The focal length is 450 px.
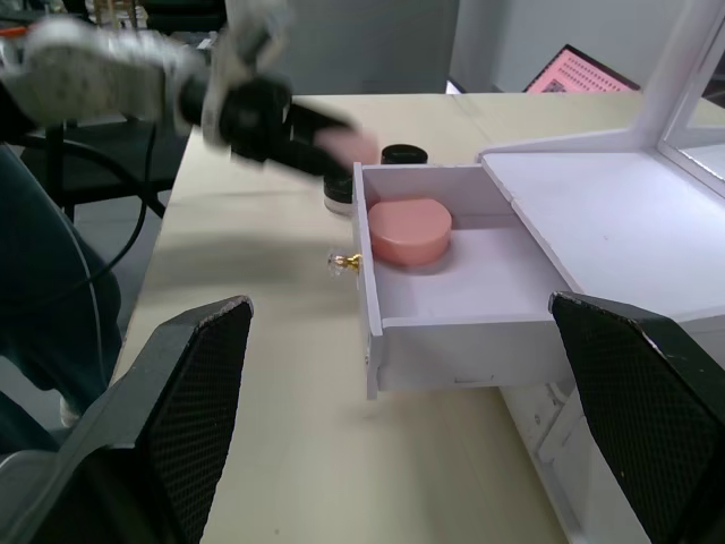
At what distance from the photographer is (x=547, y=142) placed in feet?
1.038

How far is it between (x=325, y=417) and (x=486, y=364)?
12.2 centimetres

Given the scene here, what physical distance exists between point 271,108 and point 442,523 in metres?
0.288

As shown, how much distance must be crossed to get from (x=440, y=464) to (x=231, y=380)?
0.213 meters

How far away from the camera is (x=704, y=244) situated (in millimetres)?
239

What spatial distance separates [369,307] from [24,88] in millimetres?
316

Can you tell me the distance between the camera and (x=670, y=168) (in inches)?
12.08

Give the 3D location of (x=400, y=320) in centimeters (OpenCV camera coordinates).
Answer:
(1.5, 2.2, 19.3)

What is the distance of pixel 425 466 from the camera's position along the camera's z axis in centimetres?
26.4

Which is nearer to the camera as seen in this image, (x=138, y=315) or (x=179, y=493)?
(x=179, y=493)

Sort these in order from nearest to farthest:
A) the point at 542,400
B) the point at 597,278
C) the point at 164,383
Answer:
the point at 164,383 → the point at 597,278 → the point at 542,400

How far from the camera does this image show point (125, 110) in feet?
1.138

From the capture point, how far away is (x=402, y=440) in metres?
0.276

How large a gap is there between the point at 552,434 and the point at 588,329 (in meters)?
0.195

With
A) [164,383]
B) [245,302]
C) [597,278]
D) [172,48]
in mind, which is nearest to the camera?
[164,383]

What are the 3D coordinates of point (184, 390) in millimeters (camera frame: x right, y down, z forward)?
(-27, 18, 65)

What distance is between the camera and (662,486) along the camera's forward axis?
0.067 m

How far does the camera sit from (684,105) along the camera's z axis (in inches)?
12.43

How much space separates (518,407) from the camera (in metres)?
0.277

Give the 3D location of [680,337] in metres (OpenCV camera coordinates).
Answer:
(0.051, 0.011, 0.072)

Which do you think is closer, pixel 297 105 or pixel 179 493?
pixel 179 493

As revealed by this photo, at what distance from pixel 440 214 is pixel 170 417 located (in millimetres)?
261
